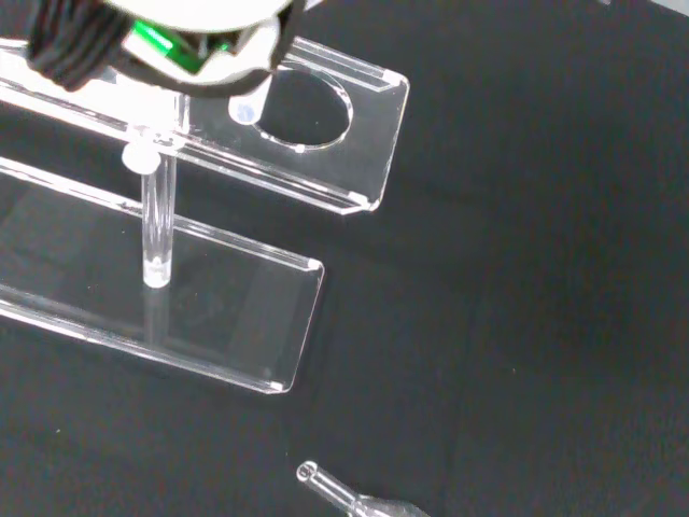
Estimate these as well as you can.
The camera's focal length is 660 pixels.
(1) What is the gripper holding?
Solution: Nothing that can be seen
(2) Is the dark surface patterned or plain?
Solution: The dark surface looks mostly plain, with a few tiny specks.
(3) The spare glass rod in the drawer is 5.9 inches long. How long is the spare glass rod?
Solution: The spare glass rod is 5.9 inches long.
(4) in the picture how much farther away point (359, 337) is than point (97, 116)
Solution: Measured from the camera, point (359, 337) sits behind point (97, 116) by 190 mm.
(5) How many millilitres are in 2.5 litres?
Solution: There are 2,500 millilitres in 2.5 litres.
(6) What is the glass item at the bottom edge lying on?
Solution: The black surface
